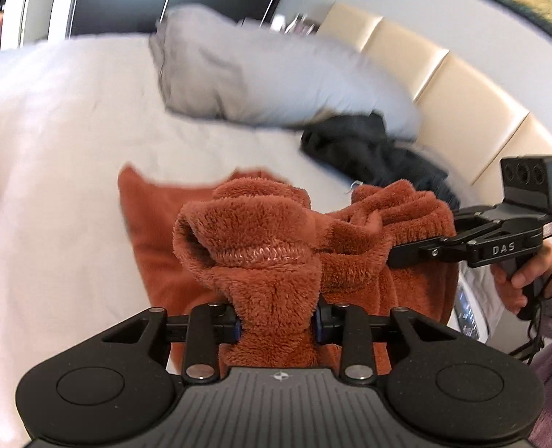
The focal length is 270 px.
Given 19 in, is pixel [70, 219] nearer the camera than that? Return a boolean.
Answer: True
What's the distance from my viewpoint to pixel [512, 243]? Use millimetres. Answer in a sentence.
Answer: From the viewpoint of this photo, pixel [512, 243] is 137 mm away.
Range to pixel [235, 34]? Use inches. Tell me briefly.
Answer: Pixel [235, 34] appears at a camera distance of 30.5 in.
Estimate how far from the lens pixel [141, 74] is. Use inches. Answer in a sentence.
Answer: From where the picture was taken, pixel [141, 74] is about 25.8 in away.
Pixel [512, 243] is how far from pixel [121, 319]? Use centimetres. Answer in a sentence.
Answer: The segment joining pixel [121, 319] and pixel [512, 243] has a length of 36.5 cm.
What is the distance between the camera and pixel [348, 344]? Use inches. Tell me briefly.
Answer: From the lens, pixel [348, 344] is about 2.8 in away.
